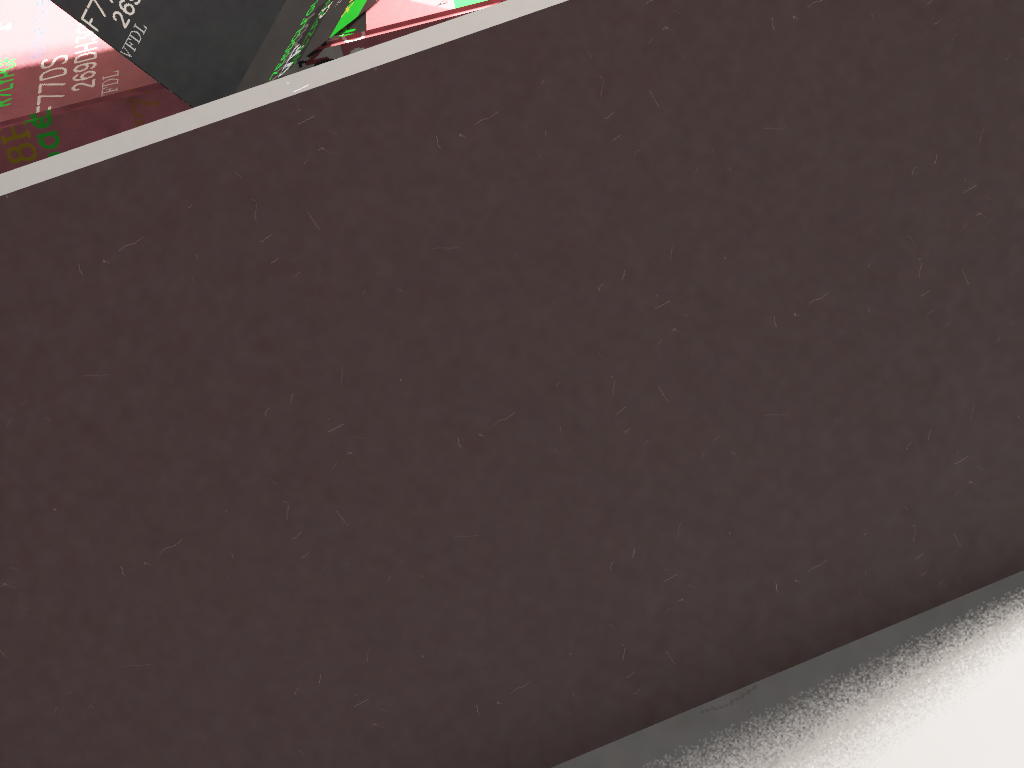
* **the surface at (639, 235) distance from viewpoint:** 712 millimetres
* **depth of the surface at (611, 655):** 769 millimetres
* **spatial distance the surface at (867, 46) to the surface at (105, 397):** 148 millimetres
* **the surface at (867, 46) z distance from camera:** 714 millimetres
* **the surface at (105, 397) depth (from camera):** 673 millimetres
